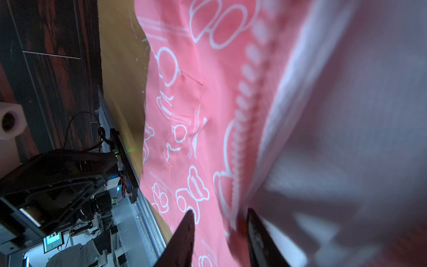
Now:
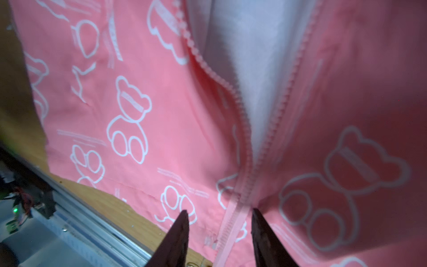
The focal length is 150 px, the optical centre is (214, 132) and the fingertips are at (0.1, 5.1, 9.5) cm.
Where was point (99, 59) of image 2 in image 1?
[183, 147]
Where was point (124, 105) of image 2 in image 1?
[191, 185]
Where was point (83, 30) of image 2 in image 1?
[178, 128]
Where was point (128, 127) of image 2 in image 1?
[189, 199]
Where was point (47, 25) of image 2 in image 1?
[160, 114]
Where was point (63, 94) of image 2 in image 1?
[157, 151]
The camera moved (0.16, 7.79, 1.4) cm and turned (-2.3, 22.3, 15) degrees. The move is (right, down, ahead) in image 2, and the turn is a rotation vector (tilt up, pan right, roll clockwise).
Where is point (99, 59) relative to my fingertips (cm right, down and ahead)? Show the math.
Same point in image 1: (183, 147)
Lens distortion: small
Corrected for the turn = (183, 147) rotated by (2.3, -22.3, -15) degrees = (120, 160)
Disparity in y = 160 − 59 = 101 px
Pixels from centre = 160 − 132 = 28 px
Depth = (focal length × move down − pixels from centre × move ahead) / disparity = (150 × 7.79 − 28 × 1.4) / 101 = (1168.5 − 39.2) / 101 = 1129.3 / 101 = 11.2 cm
Right of the camera ≈ -8.6 cm
Down from the camera ≈ -5.1 cm
Offset = (right, down, depth) − fingertips = (-8.6, -5.1, 11.2) − (0.1, 5.1, 9.5) = (-8.7, -10.2, 1.7) cm
Between the fingers? no
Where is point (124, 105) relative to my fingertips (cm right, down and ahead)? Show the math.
Same point in image 1: (191, 185)
Lens distortion: small
Corrected for the turn = (191, 185) rotated by (2.3, -22.3, -15) degrees = (142, 197)
Disparity in y = 197 − 105 = 92 px
Pixels from centre = 197 − 132 = 65 px
Depth = (focal length × move down − pixels from centre × move ahead) / disparity = (150 × 7.79 − 65 × 1.4) / 92 = (1168.5 − 91) / 92 = 1077.5 / 92 = 11.7 cm
Right of the camera = (x − centre x) × depth / focal length = (124 − 214) × 11.7 / 150 = -7.0 cm
Down from the camera = (y − centre y) × depth / focal length = (105 − 132) × 11.7 / 150 = -2.1 cm
Offset = (right, down, depth) − fingertips = (-7.0, -2.1, 11.7) − (0.1, 5.1, 9.5) = (-7.1, -7.2, 2.2) cm
Between the fingers? no
